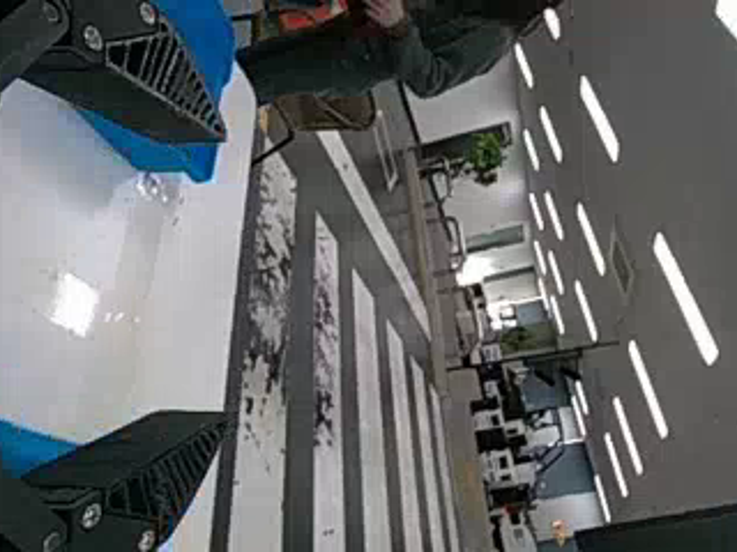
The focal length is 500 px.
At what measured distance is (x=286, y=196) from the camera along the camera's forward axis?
310.3 cm

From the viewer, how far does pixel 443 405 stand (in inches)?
266.61

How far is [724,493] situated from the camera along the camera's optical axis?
14.163 ft

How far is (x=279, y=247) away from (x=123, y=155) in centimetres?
227.3

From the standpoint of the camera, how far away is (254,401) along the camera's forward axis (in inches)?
86.79

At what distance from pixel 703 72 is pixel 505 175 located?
6229 millimetres

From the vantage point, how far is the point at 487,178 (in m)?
9.406

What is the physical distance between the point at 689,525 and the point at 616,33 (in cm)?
475.8

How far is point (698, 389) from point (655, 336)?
1.051 metres

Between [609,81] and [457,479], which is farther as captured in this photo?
[457,479]

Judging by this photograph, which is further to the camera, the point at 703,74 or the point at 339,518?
the point at 703,74

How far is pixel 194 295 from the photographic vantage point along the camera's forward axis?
2.078ft

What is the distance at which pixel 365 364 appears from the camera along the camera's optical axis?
3.835m

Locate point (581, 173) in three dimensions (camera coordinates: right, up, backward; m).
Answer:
(3.150, 1.517, -7.153)

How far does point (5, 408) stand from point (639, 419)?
26.715 ft

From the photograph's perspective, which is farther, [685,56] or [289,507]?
[685,56]

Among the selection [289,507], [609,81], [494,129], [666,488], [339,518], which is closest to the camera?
[289,507]

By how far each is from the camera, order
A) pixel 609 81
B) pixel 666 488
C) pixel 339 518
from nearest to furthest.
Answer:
pixel 339 518, pixel 609 81, pixel 666 488

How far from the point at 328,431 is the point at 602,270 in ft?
17.860

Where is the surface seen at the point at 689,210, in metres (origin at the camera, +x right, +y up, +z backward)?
(2.599, 0.532, -3.837)

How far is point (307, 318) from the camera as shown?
9.776 feet

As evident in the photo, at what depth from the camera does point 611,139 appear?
5.264 metres

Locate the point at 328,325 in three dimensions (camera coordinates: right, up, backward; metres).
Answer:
(-0.256, -0.323, -3.293)
